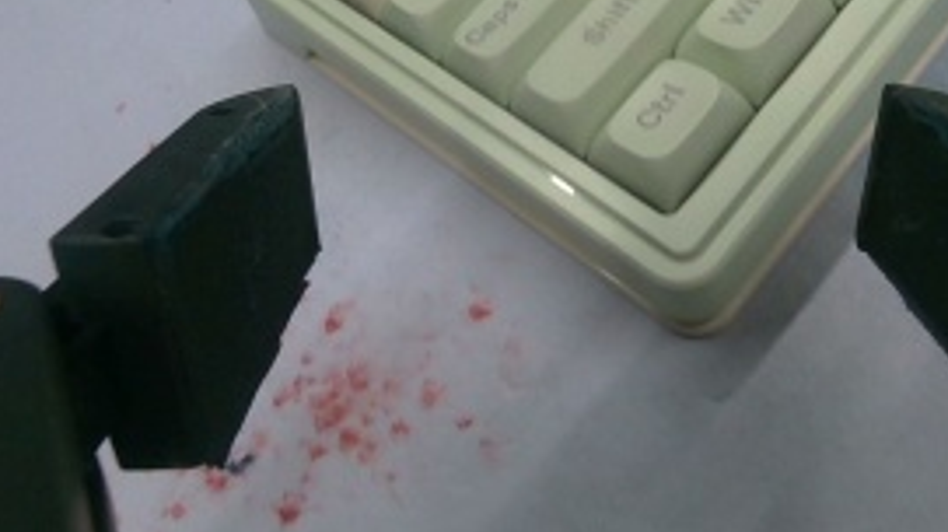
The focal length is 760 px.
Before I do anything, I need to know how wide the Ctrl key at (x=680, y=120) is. 22mm
